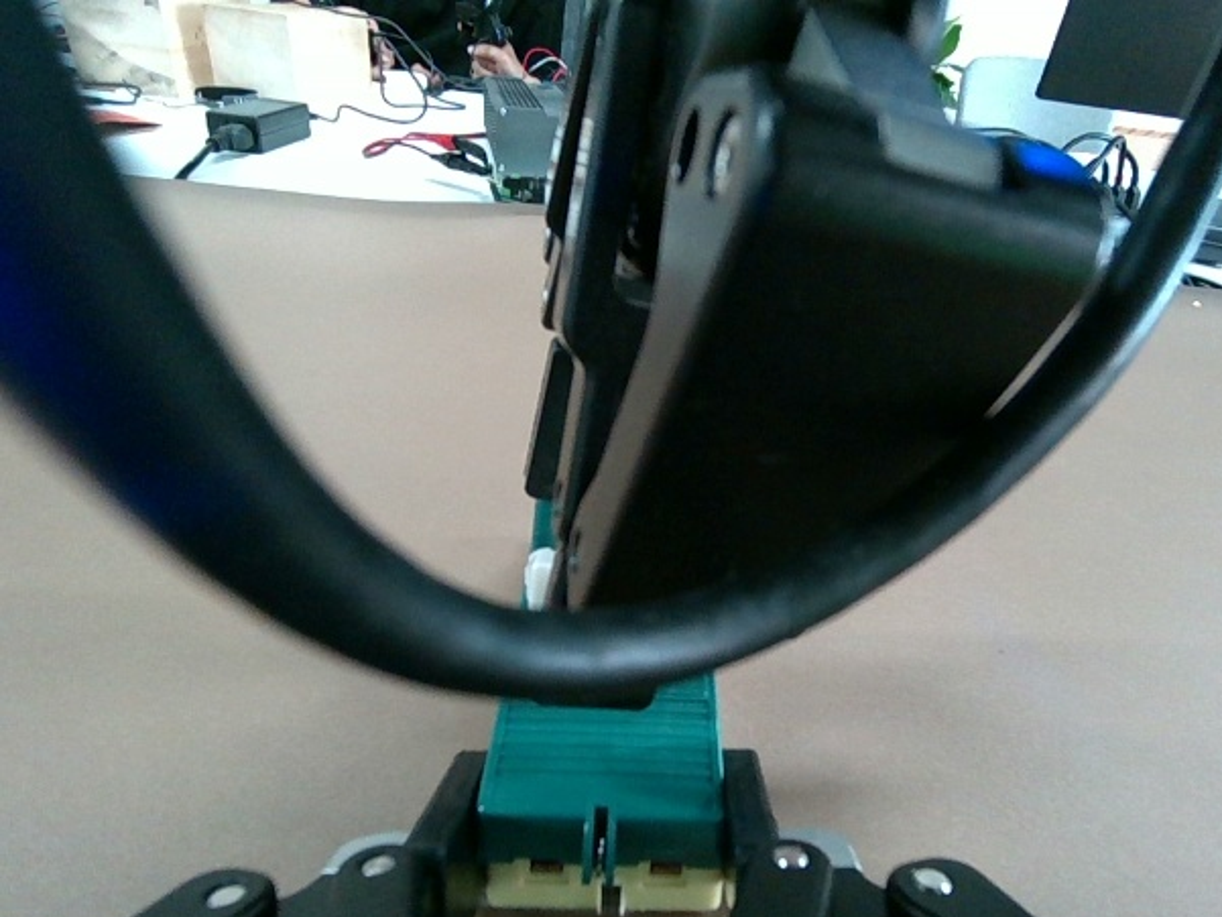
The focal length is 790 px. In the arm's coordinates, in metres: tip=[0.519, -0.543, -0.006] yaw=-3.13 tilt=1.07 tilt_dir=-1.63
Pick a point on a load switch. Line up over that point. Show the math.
Load switch: pixel (611, 763)
Going straight down, the gripper lands at: (607, 794)
Offset right in the picture ≈ -0.001 m
Offset up in the picture ≈ -0.013 m, ignoring height (the point only appears above the landing spot because of the viewpoint)
Picture right, in the arm's axes = (cos(yaw), sin(yaw)) = (cos(-3.13), sin(-3.13)) = (-1.000, -0.012)
Picture up, in the arm's axes = (-sin(yaw), cos(yaw)) = (0.012, -1.000)
Move = offset right × picture right + offset up × picture up = -0.001 × (-1.000, -0.012) + (-0.013) × (0.012, -1.000) = (0.001, 0.013) m
Target = tip + move = (0.519, -0.543) + (0.001, 0.013) = (0.520, -0.530) m
Distance to move = √(0.001² + 0.013²) = 0.013 m
Lined up to begin with (within 0.02 m)? 0.013 < 0.02, so yes
